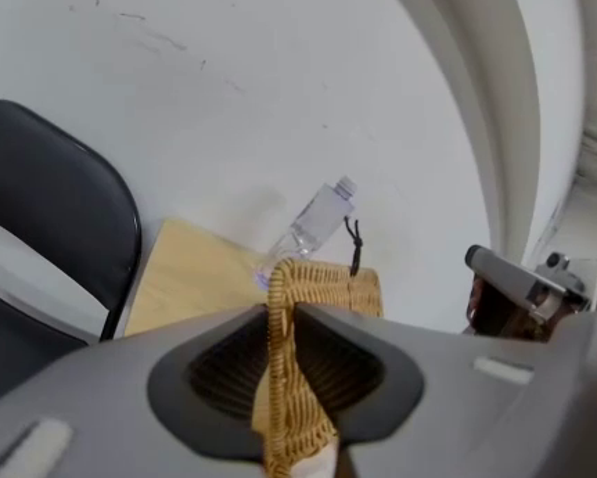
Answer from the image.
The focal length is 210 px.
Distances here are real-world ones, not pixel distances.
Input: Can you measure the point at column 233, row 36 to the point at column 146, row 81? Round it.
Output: 14 cm
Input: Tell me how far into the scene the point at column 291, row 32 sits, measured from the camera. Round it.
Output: Roughly 22 cm.
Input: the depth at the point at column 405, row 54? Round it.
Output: Depth: 29 cm.
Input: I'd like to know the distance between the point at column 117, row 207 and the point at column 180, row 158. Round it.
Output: Close to 12 cm.
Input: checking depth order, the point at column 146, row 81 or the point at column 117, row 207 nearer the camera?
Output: I'd say the point at column 146, row 81.
